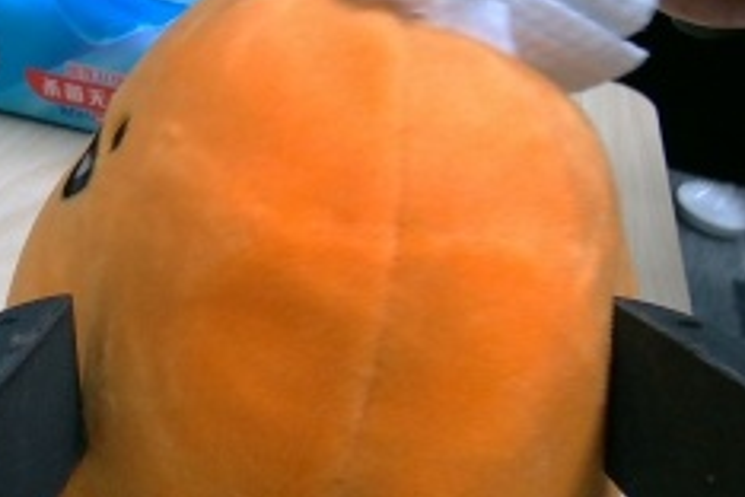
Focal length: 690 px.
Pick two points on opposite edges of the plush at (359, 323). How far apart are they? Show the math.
True span ≈ 6.8 cm
Opposite edges: (78, 323), (609, 323)
Apparent span = 609 - 78 = 531 px
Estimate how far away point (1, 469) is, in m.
0.070
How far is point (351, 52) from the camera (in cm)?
9.3
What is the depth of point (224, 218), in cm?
7.6
